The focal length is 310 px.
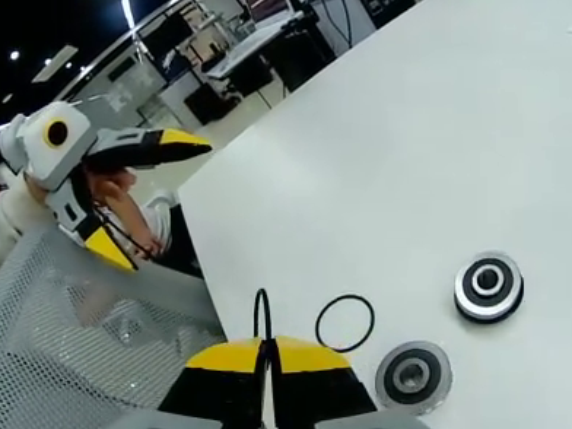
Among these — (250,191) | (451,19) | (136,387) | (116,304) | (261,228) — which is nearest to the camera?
(136,387)

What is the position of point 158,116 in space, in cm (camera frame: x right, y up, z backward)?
(-218.2, 168.6, -479.0)

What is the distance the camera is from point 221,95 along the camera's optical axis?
3.647 m

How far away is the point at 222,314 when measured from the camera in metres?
0.271

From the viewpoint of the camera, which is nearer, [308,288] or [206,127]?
[308,288]

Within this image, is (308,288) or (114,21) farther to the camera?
(114,21)

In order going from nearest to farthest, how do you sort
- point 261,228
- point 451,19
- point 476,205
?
point 476,205 → point 261,228 → point 451,19

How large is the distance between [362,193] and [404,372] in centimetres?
17.8

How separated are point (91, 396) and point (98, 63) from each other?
19.809 ft

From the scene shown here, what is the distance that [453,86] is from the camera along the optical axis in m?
0.313

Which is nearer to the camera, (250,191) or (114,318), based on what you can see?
(114,318)

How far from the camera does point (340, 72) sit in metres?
0.536

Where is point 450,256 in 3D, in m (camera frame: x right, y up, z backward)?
(0.114, -0.030, -0.191)

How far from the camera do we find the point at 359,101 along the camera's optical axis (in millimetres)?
413

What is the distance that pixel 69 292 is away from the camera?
0.202 m

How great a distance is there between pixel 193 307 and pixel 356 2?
2.085 m

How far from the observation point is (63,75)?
402.0cm

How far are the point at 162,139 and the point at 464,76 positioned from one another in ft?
1.182

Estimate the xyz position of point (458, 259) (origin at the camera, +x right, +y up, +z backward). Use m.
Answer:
(0.118, -0.032, -0.186)

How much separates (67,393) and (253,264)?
205 mm

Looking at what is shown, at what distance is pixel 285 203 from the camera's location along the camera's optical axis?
1.116 ft

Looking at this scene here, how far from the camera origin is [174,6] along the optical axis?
14.573ft

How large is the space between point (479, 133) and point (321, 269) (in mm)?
194
